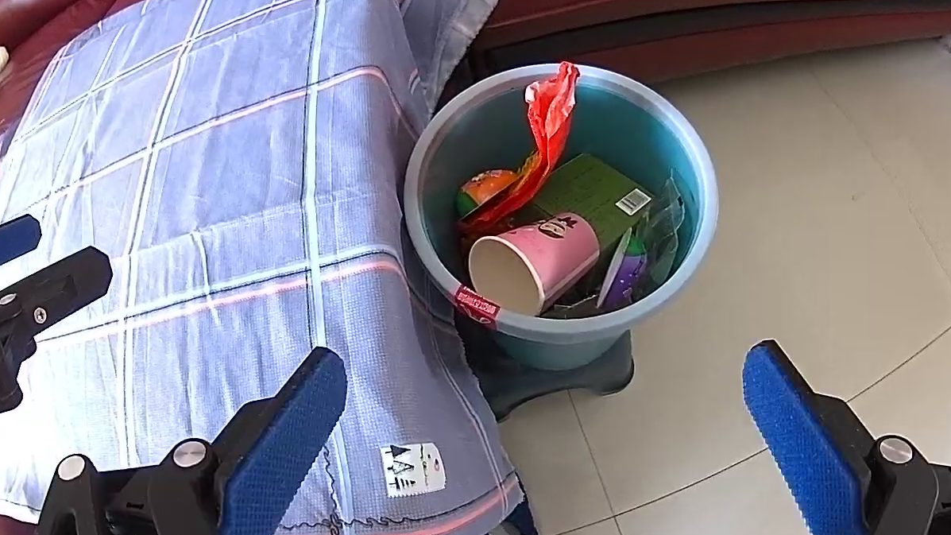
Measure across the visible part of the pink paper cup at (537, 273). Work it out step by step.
Actual size ~ 6.1 cm
Edge pixels: (523, 226), (548, 306)
Size in pixels = sqrt((548 - 523)**2 + (306 - 226)**2) = 84 px
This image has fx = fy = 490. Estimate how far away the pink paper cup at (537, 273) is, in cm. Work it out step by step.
Depth = focal length * actual size / size in pixels = 490 * 6.1 / 84 = 35.6 cm
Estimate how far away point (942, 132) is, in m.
0.93
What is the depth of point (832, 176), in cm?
85.8
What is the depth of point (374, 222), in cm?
27.8
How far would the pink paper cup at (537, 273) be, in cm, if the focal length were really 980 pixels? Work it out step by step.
Depth = focal length * actual size / size in pixels = 980 * 6.1 / 84 = 71.2 cm
